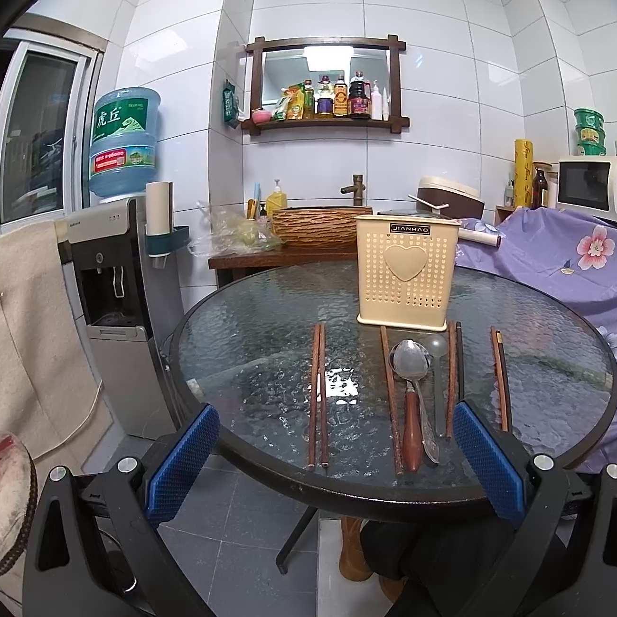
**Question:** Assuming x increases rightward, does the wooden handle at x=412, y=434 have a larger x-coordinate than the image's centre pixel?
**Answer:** yes

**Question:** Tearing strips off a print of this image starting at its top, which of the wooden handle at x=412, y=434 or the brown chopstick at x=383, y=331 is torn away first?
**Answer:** the brown chopstick

